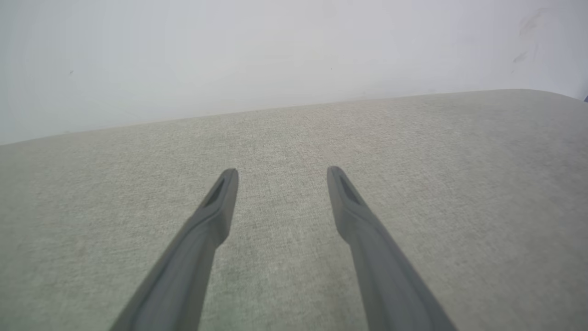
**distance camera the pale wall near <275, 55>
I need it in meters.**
0.445 m

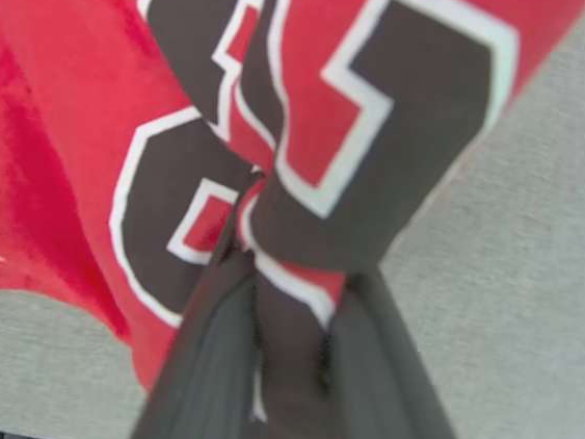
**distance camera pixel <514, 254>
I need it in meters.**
0.220 m

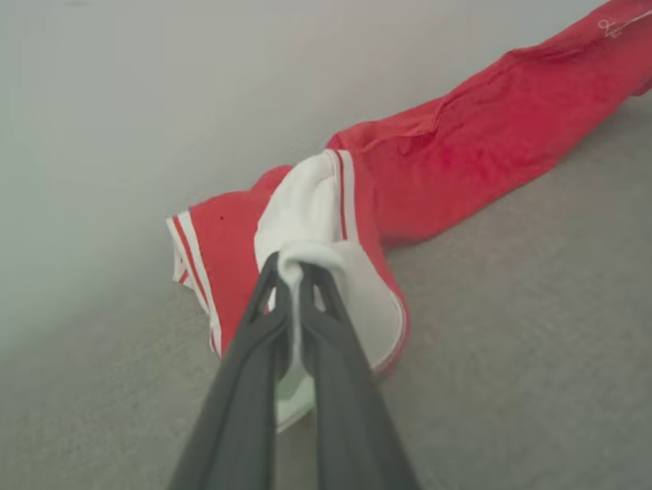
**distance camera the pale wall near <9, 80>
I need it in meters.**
0.296 m

